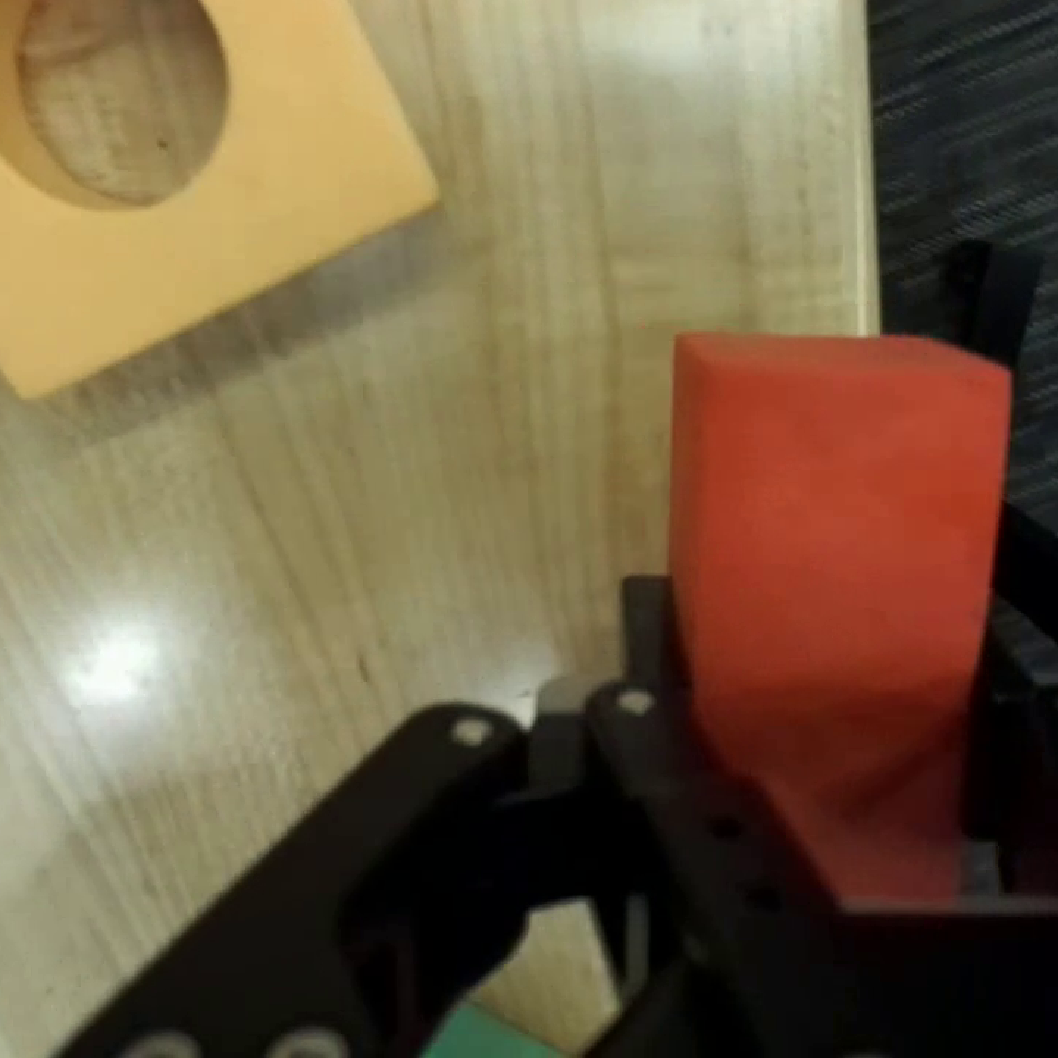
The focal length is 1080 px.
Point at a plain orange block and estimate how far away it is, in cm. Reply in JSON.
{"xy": [836, 431], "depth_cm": 13.0}
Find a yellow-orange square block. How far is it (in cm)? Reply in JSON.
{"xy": [78, 276], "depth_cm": 16.8}
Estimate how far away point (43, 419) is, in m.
0.20
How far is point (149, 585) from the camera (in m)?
0.21
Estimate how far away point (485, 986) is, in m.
0.25
